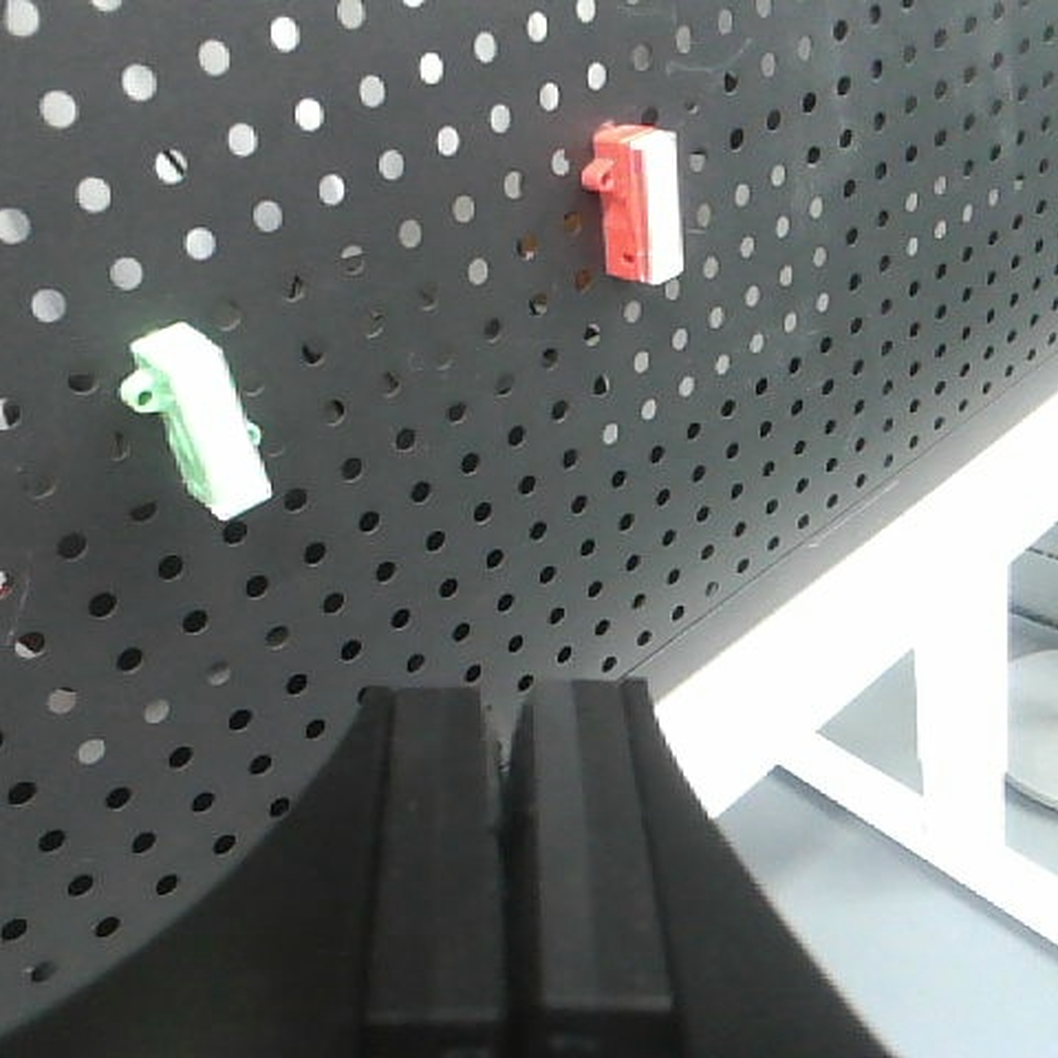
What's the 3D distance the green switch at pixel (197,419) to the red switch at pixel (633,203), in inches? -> Around 4.9 in.
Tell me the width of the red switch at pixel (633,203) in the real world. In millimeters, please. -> Around 20 mm.
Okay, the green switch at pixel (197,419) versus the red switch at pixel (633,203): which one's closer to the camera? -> The green switch.
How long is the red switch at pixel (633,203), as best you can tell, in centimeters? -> Around 3.9 cm.
